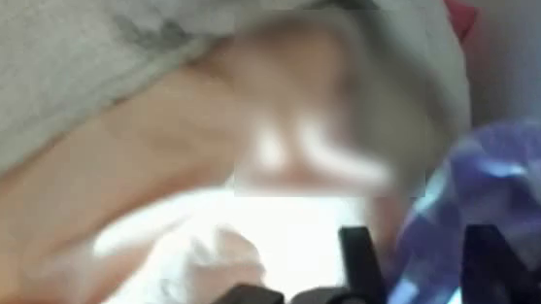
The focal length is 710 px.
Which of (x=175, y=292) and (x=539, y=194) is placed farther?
(x=175, y=292)

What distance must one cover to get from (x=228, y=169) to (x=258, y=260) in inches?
1.27

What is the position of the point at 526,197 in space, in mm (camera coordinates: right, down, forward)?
(66, 12, 180)

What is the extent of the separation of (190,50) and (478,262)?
0.448 ft

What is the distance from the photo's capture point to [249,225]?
23.1cm

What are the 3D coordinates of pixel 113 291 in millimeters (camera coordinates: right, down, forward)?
(-53, 48, 242)

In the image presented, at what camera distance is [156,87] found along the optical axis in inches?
10.03

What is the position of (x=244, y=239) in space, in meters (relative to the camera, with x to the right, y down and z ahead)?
(-0.008, 0.029, 0.231)

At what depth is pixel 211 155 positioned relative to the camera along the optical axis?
242mm

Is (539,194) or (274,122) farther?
(274,122)

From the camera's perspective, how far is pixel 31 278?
0.812 feet

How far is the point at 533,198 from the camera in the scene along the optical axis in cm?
18.0

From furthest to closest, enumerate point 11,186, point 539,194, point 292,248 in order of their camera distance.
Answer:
point 11,186 → point 292,248 → point 539,194

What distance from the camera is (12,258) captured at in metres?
0.251

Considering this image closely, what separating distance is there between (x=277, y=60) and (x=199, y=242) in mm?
67

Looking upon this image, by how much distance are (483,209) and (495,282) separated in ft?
0.123

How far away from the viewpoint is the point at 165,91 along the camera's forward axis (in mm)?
254

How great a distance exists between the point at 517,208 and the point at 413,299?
36 millimetres

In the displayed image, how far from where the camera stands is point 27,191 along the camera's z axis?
251 mm

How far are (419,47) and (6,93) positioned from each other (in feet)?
0.468

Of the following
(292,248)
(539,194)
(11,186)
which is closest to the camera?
(539,194)

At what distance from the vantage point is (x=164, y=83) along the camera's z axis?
0.255 meters
